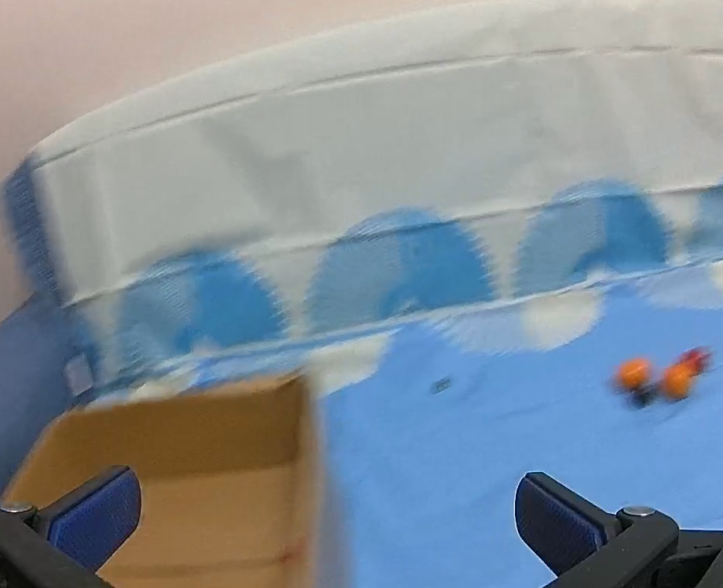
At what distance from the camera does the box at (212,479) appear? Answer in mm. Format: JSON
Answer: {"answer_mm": 575}
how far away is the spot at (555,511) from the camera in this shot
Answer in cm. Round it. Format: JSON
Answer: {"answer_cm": 11}
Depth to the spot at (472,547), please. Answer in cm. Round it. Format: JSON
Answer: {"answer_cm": 46}
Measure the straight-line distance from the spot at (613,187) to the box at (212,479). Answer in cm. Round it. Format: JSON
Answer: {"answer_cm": 68}
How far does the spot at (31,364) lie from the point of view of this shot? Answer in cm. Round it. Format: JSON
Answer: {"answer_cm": 70}
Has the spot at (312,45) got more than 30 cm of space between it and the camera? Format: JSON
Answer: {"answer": true}
